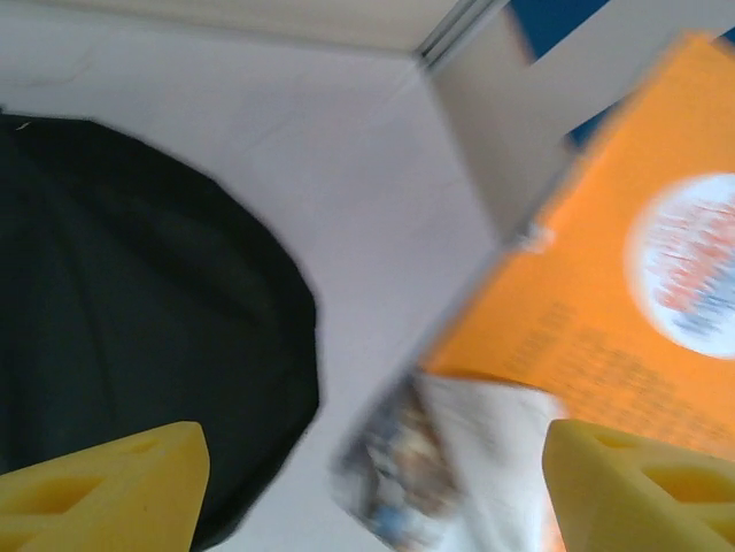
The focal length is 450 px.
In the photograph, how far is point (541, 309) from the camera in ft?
0.40

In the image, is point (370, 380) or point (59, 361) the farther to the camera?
point (370, 380)

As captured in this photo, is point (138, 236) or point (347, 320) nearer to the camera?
point (138, 236)

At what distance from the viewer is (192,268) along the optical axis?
1.116ft

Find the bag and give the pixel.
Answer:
(139, 312)

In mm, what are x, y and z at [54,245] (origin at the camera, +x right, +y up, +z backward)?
(-194, 18, -276)

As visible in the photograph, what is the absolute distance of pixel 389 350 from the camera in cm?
50.0

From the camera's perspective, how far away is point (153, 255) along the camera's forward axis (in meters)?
0.32

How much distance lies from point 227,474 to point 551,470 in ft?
0.80

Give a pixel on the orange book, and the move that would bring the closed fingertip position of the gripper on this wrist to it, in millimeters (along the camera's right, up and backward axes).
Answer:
[620,289], offset (67, 31, -29)

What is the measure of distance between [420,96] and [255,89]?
0.27 metres

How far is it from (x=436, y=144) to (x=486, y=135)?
0.332 feet

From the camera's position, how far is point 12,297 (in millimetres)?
248

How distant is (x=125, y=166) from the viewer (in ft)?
1.11

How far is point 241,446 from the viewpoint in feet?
0.96

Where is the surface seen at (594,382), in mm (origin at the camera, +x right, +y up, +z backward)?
(62, -29, -122)

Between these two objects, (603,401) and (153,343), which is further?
(153,343)

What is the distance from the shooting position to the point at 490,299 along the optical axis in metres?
0.12
